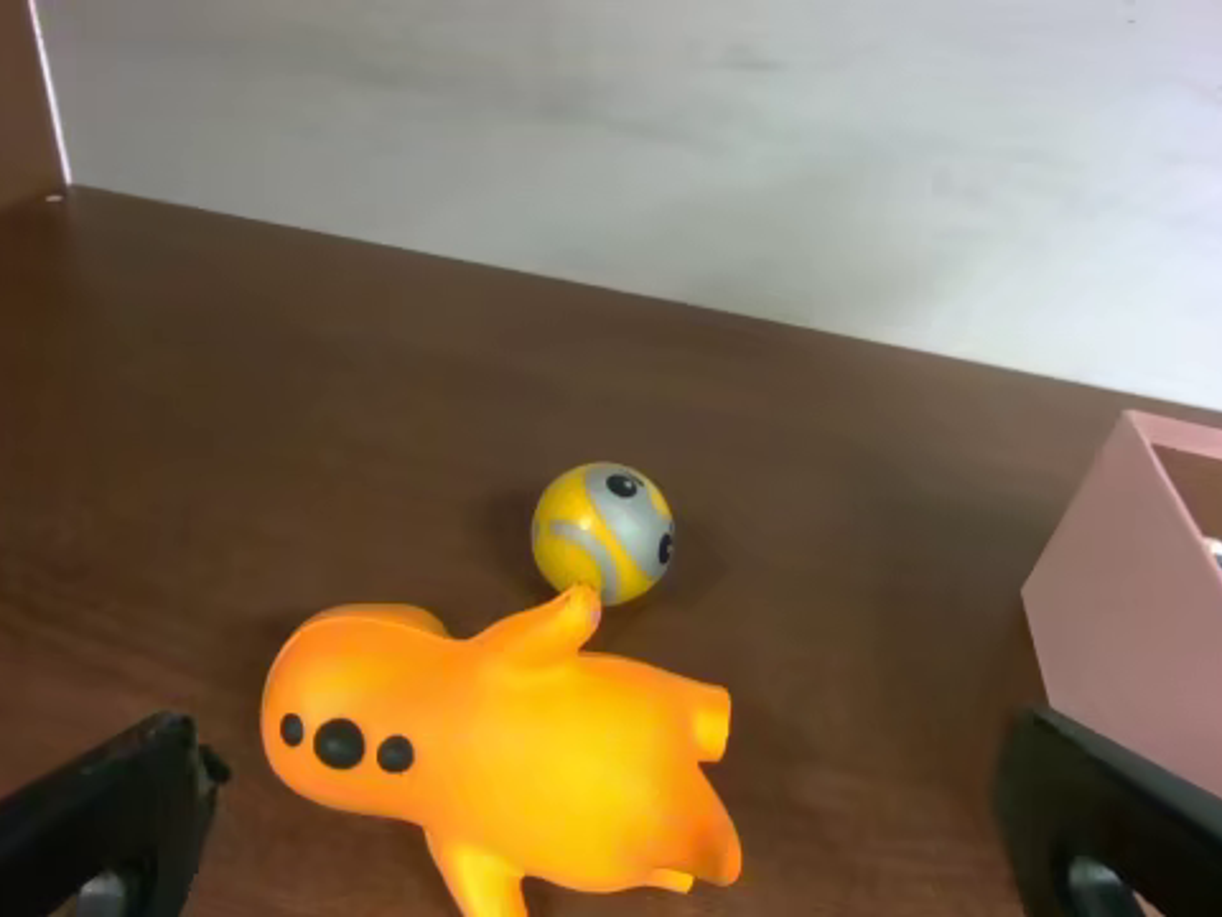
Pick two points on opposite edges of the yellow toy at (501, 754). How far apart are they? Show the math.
True span ≈ 12.4 cm
Endpoints: (279, 773), (725, 736)
Span in pixels = √((725 − 279)² + (773 − 736)²) = 448 px
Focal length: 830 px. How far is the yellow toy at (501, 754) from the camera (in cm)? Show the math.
Depth = focal length × true span ÷ span in pixels = 830 × 12.4 ÷ 448 = 23.0 cm
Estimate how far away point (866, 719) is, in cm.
31.6
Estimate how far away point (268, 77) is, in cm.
59.1
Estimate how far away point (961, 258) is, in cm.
56.6
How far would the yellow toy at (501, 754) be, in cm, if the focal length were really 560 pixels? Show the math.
Depth = focal length × true span ÷ span in pixels = 560 × 12.4 ÷ 448 = 15.5 cm
